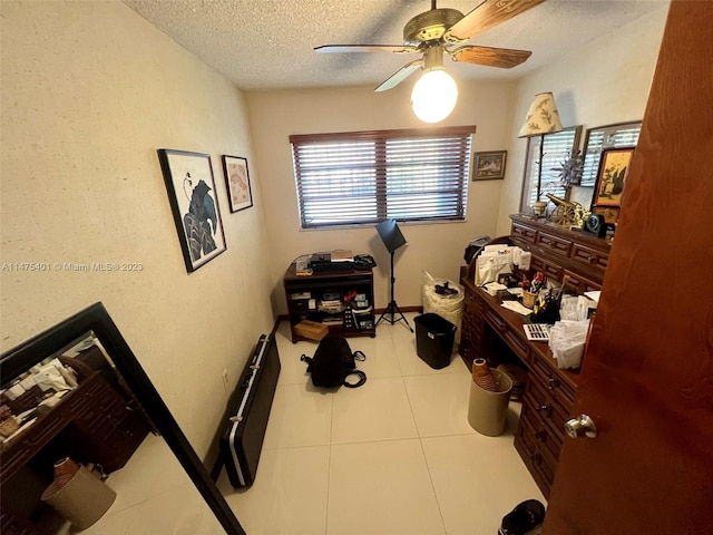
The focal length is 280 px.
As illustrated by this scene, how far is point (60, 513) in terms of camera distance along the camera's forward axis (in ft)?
2.29

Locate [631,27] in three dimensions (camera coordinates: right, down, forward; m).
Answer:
(1.49, -1.30, 1.52)

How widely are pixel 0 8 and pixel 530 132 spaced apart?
7.89ft

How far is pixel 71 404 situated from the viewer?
77cm

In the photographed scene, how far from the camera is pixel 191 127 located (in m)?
1.64

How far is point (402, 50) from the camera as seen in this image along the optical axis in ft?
4.01

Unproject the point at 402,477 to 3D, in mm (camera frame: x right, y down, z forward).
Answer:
(262, 1192, 1587)

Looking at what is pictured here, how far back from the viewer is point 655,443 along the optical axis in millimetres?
596

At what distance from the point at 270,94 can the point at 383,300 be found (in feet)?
7.86

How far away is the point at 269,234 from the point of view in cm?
303

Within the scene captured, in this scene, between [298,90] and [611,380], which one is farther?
[298,90]

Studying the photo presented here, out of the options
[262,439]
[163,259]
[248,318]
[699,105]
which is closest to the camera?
[699,105]

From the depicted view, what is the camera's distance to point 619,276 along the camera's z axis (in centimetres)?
64

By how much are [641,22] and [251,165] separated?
2777 millimetres

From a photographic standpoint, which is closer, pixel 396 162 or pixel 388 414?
pixel 388 414

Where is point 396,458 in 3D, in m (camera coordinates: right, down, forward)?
(0.24, 1.15, 1.69)

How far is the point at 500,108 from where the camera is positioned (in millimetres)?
2666

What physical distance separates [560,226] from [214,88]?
2513mm

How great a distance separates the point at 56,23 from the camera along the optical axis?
0.87 m

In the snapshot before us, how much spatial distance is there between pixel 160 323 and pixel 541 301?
6.64 ft

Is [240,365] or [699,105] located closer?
[699,105]

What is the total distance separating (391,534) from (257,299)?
195cm

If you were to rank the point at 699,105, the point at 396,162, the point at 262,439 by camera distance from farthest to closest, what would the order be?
the point at 396,162, the point at 262,439, the point at 699,105
